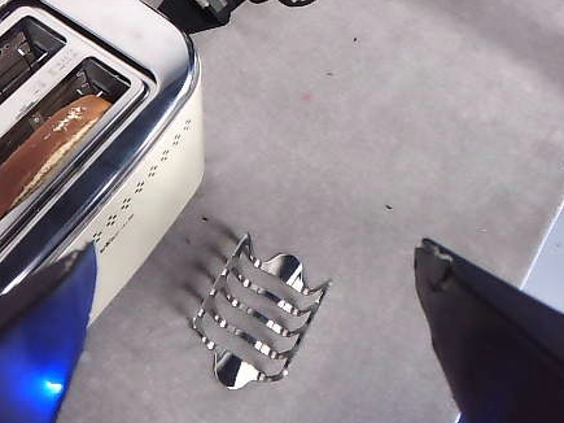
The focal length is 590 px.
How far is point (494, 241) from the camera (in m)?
0.522
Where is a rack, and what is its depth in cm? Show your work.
Position in the image: (259, 306)
Edge pixels: (218, 381), (292, 255)
Apparent size = sqrt((292 - 218)^2 + (381 - 255)^2) = 146 px
Actual size ≈ 11.6 cm
Depth = focal length * actual size / apparent size = 590 * 11.6 / 146 = 46.9 cm
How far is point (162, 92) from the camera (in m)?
0.365
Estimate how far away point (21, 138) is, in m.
0.361
